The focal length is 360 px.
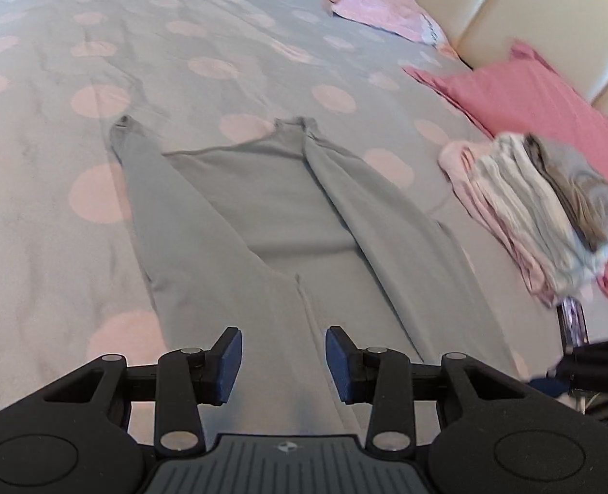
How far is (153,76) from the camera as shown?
1.318 feet

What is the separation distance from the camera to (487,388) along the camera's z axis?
76 millimetres

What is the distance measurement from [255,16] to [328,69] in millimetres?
230

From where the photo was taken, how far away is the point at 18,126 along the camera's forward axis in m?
0.280

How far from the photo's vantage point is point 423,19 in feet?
2.981

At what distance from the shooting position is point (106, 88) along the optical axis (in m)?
0.358

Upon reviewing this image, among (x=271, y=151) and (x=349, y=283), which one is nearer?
(x=349, y=283)

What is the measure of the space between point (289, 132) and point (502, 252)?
31.7 cm

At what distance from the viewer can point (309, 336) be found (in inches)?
10.71

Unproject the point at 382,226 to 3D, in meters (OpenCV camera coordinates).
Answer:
(0.082, -0.022, 0.371)

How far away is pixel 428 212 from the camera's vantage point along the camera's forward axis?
0.418 metres

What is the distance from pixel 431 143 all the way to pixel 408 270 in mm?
275

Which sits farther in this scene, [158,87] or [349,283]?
[158,87]

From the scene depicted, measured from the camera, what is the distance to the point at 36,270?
218 millimetres

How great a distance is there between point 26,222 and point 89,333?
0.116m

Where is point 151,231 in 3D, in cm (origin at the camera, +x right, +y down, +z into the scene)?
(-12.3, -1.3, 27.3)

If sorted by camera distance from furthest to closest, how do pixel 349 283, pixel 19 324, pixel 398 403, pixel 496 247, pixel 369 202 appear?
pixel 496 247, pixel 369 202, pixel 349 283, pixel 19 324, pixel 398 403

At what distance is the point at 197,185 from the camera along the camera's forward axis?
12.61 inches

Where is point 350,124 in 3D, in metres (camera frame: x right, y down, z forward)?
(0.066, -0.169, 0.476)

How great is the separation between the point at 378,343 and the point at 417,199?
0.209m

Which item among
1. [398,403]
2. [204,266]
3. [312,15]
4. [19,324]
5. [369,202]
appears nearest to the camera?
[398,403]

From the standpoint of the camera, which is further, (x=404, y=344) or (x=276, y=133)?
(x=276, y=133)

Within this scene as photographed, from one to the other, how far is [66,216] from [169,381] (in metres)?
0.247
